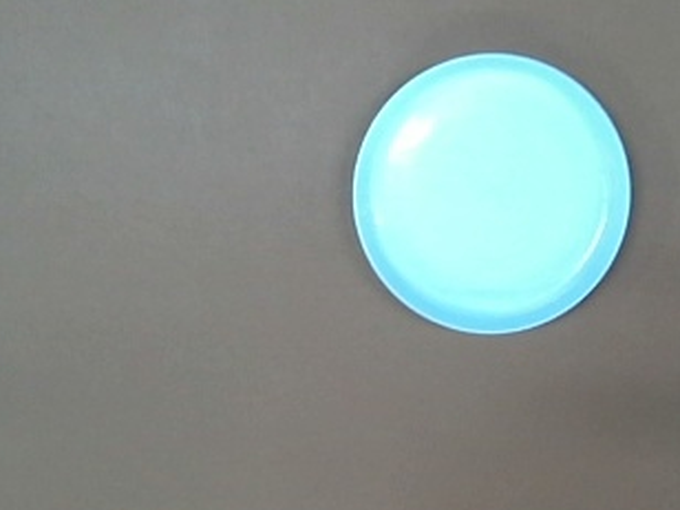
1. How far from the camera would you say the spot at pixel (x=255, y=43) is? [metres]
0.61
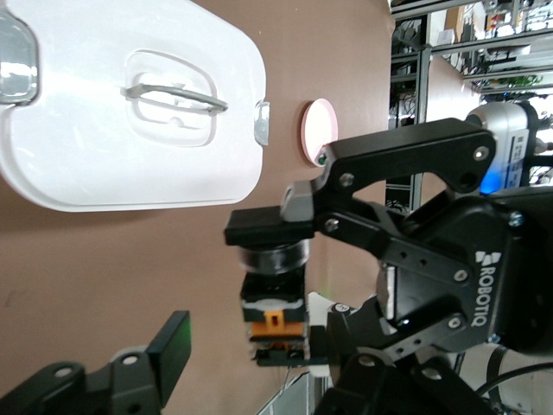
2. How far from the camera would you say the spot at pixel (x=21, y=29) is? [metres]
0.25
